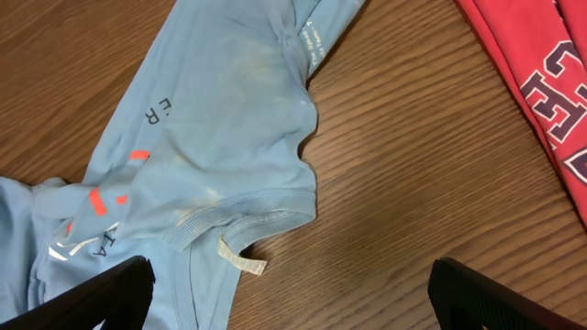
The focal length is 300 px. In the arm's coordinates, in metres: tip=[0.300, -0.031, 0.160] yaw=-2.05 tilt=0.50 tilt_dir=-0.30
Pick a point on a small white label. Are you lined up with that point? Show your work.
Small white label: pixel (244, 259)
Where the gripper would land: (309, 215)
Offset right in the picture ≈ -0.058 m
Offset up in the picture ≈ -0.040 m
Picture right, in the arm's axes = (cos(yaw), sin(yaw)) = (cos(-2.05), sin(-2.05)) = (-0.461, -0.887)
Picture up, in the arm's axes = (-sin(yaw), cos(yaw)) = (0.887, -0.461)
Move = offset right · picture right + offset up · picture up = -0.058 · (-0.461, -0.887) + (-0.040) · (0.887, -0.461) = (-0.009, 0.070) m
New position = tip + move = (0.300, -0.031) + (-0.009, 0.070) = (0.291, 0.039) m
Length of the move = √((-0.009)² + 0.070²) = 0.071 m
Lined up (within 0.02 m)? 0.071 ≥ 0.02, so no
